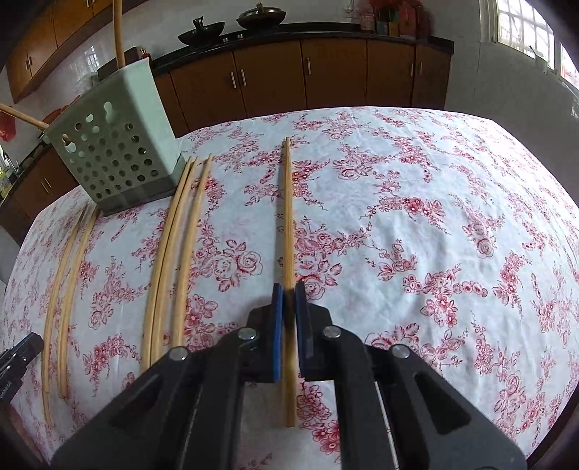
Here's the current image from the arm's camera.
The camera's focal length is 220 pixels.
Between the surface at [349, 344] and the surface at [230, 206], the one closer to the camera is the surface at [349, 344].
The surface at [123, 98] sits 11.6 centimeters from the camera.
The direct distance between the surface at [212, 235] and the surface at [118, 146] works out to 13.1 centimeters.
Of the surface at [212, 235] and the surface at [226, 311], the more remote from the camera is the surface at [212, 235].
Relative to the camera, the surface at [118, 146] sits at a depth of 14.9 centimeters.
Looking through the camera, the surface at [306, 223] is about 16.3 centimeters away.
